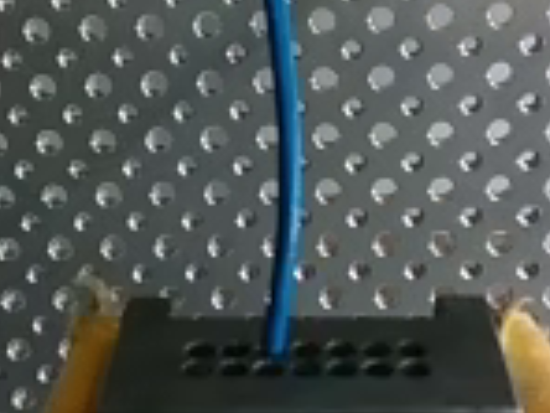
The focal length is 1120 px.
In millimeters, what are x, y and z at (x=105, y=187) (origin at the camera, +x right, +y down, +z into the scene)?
(-61, -7, 407)

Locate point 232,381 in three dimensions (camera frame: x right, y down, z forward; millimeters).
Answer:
(-4, 17, 111)

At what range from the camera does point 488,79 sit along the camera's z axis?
0.381m

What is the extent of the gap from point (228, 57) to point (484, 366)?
286mm

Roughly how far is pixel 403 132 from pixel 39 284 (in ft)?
0.480

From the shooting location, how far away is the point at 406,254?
40.0 centimetres

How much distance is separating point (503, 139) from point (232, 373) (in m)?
0.290

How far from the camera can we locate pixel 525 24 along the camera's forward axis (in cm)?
37.4

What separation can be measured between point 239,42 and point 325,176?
0.183 feet

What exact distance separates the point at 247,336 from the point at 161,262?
0.294 m

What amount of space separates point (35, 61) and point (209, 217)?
0.271ft

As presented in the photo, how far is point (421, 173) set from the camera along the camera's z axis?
39.1 centimetres

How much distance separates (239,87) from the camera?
0.389 metres

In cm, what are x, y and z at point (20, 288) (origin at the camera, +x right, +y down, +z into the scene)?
(-9.5, 3.0, 41.9)

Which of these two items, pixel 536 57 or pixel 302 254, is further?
pixel 302 254

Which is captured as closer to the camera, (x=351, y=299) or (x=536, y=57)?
(x=536, y=57)

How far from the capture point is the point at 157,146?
400mm

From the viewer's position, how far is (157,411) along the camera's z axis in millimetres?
107

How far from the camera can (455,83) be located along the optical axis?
381 mm

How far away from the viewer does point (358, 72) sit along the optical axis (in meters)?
0.384
